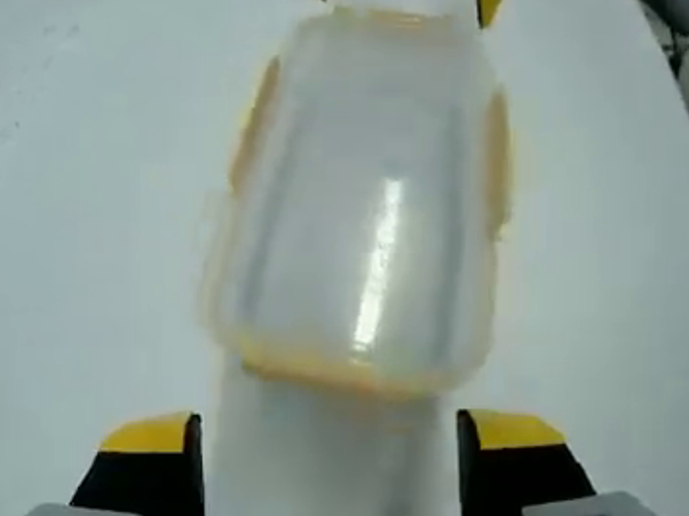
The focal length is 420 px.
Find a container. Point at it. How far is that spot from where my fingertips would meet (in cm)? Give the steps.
Where the fingertips would meet: pixel (323, 383), depth ≈ 12.4 cm
Container: pixel (370, 174), depth ≈ 24.5 cm
Forward = object depth − fingertip depth = 24.5 − 12.4 = 12.1 cm
Right of the fingertips ≈ 2.6 cm
Down from the fingertips ≈ -8.0 cm
Distance = √(forward² + right² + down²) = √(12.1² + 2.6² + (-8.0)²) = 14.7 cm
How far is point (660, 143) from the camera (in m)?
0.25
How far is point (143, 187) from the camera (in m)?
0.25
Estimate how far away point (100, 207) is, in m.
0.24
